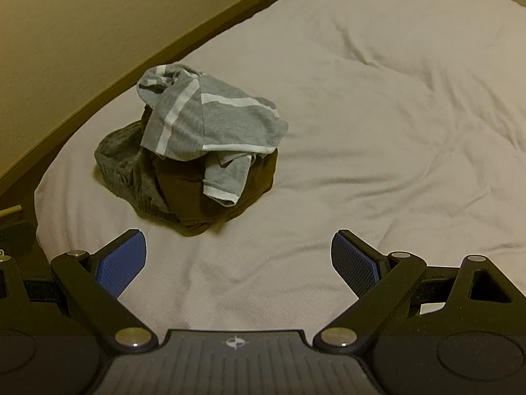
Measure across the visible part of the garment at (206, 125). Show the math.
Physical size ≈ 22.7 cm
Opposite edges: (141, 78), (254, 160)
Size in the image = √((254 - 141)² + (160 - 78)²) = 140 px
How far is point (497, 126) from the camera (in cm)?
58.3
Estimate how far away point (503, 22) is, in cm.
80.5
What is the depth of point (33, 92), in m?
1.859
